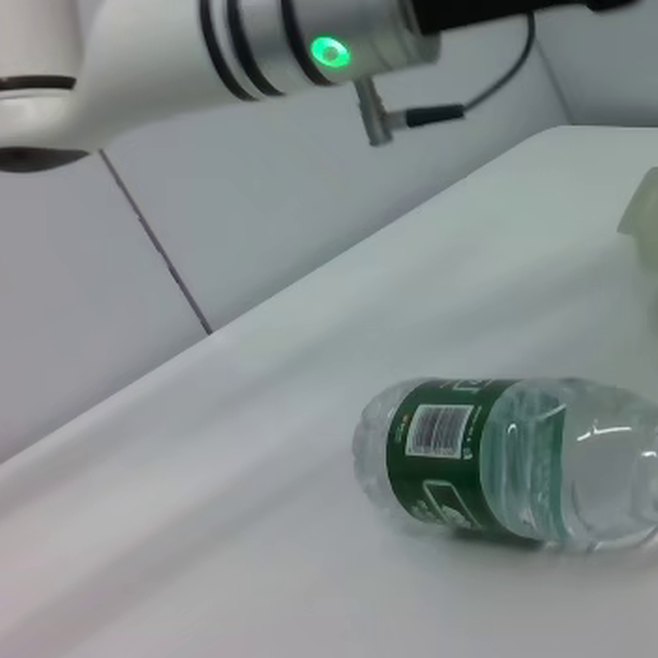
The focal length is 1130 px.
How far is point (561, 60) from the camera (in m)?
0.981
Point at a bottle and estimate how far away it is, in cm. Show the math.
Pixel: (568, 462)
Endpoints: (560, 379), (560, 544)
Apparent size = 544 - 379 = 165 px
Actual size: about 6.0 cm
Depth = focal length * actual size / apparent size = 1130 * 6.0 / 165 = 41.1 cm
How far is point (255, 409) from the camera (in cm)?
70.3
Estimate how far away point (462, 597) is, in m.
0.436
